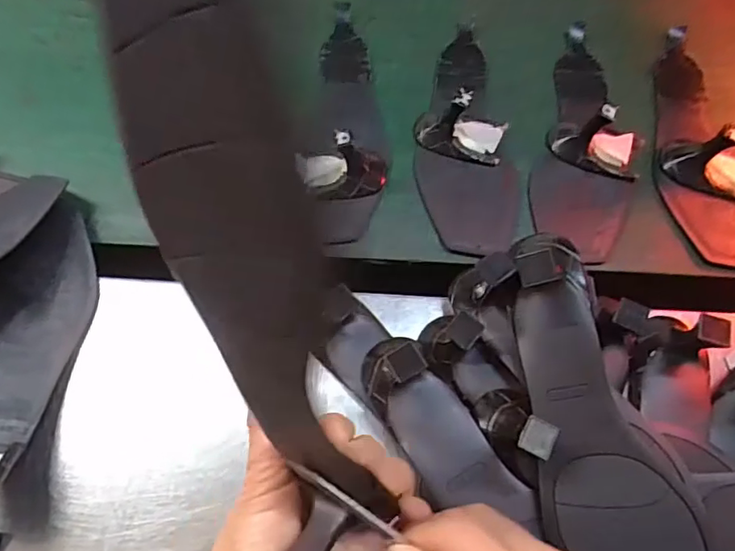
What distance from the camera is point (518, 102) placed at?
0.527 m

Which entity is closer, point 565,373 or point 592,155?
point 565,373

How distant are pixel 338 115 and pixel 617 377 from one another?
12.58 inches

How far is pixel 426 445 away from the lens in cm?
35.5

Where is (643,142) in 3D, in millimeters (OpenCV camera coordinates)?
(251, -121, 510)

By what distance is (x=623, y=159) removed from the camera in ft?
1.614

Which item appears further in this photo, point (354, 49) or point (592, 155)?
point (354, 49)

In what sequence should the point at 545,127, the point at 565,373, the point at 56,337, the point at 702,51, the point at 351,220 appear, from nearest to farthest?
1. the point at 565,373
2. the point at 56,337
3. the point at 351,220
4. the point at 545,127
5. the point at 702,51

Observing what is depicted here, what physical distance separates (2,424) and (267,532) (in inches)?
8.63

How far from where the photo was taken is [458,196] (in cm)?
48.7

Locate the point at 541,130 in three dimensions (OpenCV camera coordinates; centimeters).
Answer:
(16.0, -13.3, 51.4)

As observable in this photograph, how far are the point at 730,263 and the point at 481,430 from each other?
26.9 centimetres

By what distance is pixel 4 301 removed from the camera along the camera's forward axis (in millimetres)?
405

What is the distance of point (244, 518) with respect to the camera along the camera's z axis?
0.800 feet

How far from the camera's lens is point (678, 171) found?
495 millimetres

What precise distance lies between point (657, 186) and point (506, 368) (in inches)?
9.58

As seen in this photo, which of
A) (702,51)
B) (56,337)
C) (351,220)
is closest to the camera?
(56,337)

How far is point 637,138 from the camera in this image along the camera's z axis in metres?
0.512

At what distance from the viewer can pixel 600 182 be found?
19.28 inches

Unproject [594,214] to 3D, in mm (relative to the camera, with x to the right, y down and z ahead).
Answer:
(191, -51, 470)

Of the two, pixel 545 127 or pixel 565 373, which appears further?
pixel 545 127

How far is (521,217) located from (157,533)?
0.356 m

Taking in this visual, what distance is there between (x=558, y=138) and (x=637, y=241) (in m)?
0.115
